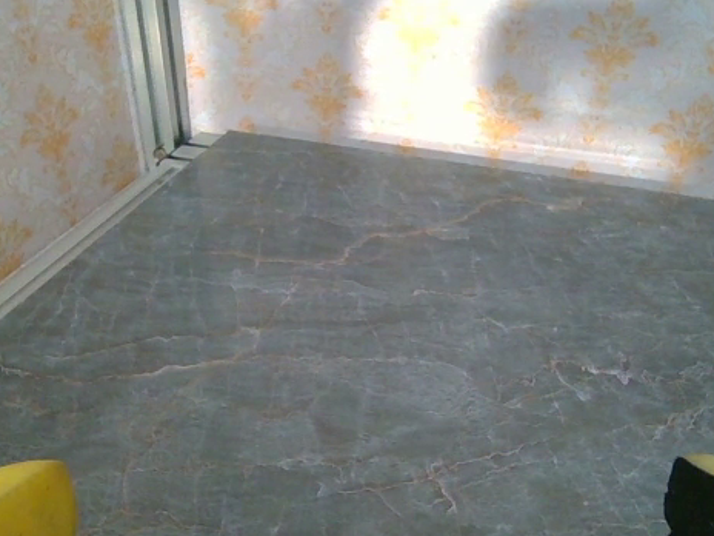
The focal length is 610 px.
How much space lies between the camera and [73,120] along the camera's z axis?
443 millimetres

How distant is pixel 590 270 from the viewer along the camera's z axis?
1.160 feet

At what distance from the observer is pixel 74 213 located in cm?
45.9

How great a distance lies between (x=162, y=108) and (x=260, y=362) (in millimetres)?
324

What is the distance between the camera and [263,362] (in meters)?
0.28

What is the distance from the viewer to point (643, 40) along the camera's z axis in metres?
0.42

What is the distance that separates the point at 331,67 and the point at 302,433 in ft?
1.11

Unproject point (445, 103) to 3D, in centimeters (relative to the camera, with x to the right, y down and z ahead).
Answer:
(7.1, -13.1, 48.4)

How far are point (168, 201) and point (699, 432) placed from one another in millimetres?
331

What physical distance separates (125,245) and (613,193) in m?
0.34

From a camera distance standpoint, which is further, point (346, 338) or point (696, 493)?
point (346, 338)

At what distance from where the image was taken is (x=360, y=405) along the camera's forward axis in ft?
0.85

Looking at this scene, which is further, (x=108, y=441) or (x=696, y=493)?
(x=108, y=441)

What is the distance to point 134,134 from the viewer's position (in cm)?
51.8

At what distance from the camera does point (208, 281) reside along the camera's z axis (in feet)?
1.08

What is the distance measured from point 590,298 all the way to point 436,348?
101 millimetres

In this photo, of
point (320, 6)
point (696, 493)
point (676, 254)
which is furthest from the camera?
point (320, 6)

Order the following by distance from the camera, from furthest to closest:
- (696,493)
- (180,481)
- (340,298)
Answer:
(340,298) → (180,481) → (696,493)

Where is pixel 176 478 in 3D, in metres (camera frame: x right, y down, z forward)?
(-0.067, 0.078, 0.224)

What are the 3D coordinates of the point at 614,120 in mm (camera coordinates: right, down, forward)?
(196, -112, 458)

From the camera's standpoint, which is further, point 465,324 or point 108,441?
point 465,324

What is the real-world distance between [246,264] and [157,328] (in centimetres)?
6.9

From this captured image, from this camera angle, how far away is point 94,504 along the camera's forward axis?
21.4cm
